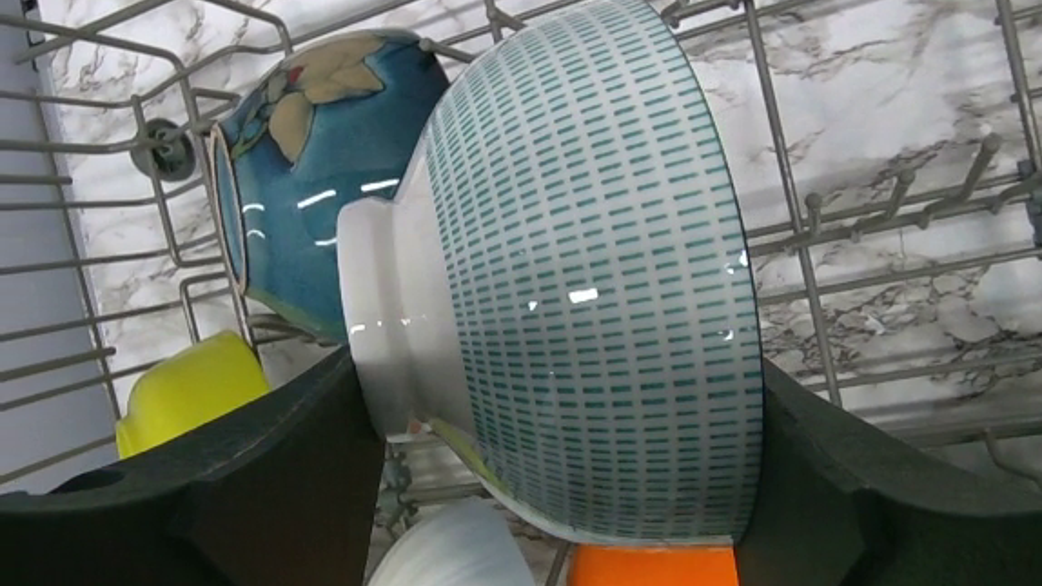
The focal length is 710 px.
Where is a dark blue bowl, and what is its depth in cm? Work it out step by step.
Location: (318, 195)
Opposite edges: (253, 298), (360, 32)
Size in pixels = sqrt((360 - 253)^2 + (298 - 32)^2) = 287 px
Physical size ≈ 9.8 cm
Depth = focal length * physical size / size in pixels = 710 * 9.8 / 287 = 24.2 cm
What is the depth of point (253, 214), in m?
0.225
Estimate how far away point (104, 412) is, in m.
0.485
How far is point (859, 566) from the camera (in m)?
0.065
